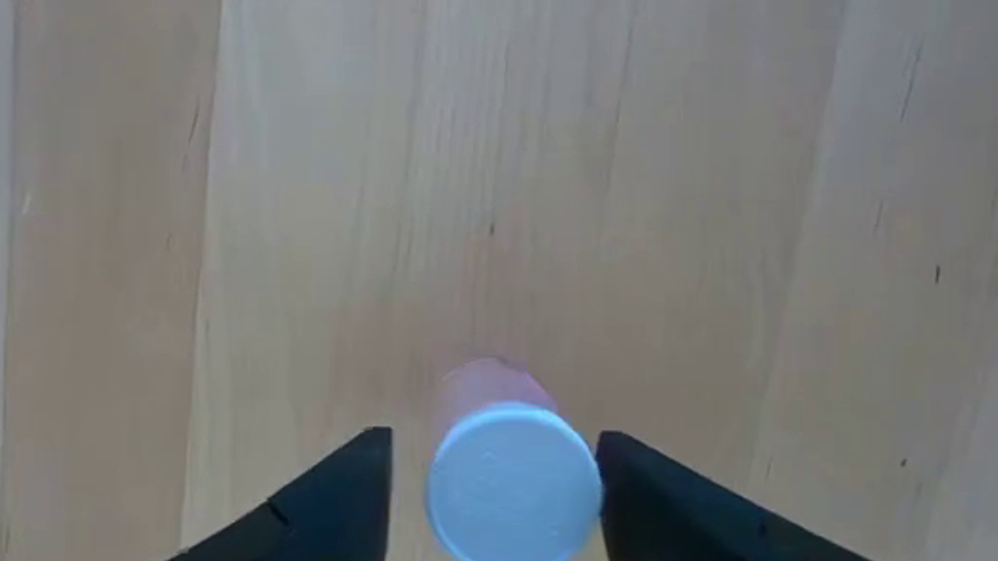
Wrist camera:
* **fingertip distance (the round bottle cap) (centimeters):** 1.5
